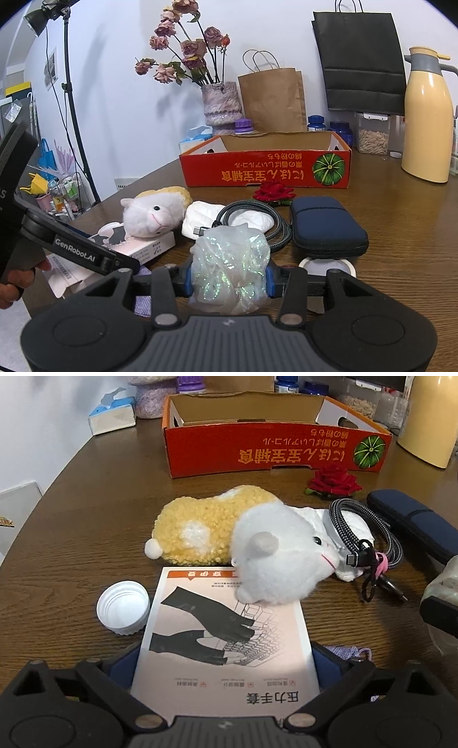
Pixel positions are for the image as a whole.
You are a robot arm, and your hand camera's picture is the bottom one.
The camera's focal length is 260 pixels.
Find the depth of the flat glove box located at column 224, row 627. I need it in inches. 5.7 inches
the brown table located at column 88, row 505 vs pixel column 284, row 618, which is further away The brown table located at column 88, row 505
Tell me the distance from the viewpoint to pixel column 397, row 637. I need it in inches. 6.8 inches
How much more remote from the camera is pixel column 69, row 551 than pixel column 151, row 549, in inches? 2.2 inches
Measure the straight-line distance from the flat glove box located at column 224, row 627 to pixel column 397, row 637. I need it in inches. 5.7 inches
